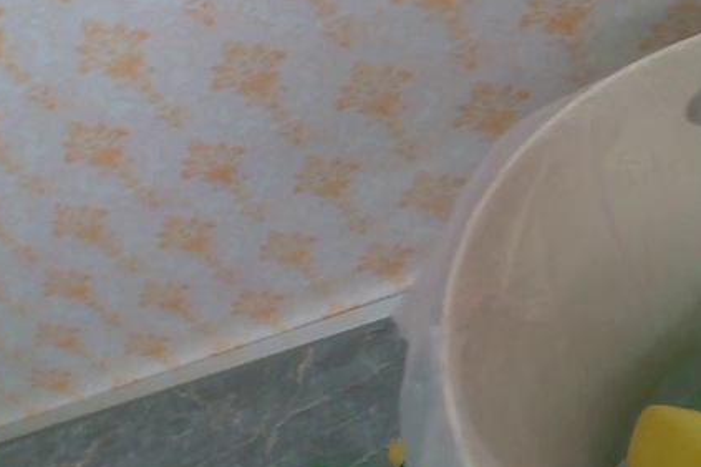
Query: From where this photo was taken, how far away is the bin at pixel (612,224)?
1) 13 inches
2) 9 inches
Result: 1
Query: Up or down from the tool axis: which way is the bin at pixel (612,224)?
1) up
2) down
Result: 2
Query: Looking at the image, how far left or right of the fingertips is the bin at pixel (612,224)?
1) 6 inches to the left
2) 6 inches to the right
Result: 2
